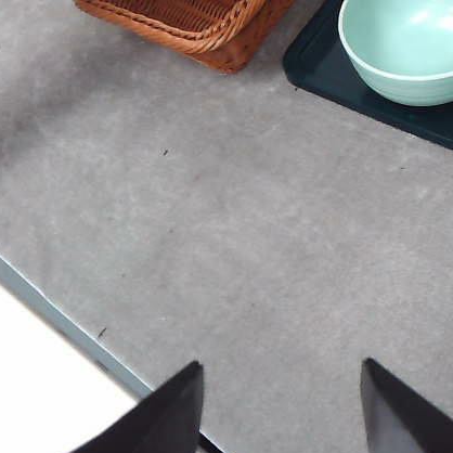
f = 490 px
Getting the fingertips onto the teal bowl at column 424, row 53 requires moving 11.1 cm right, 8.3 cm up and 30.4 cm forward.
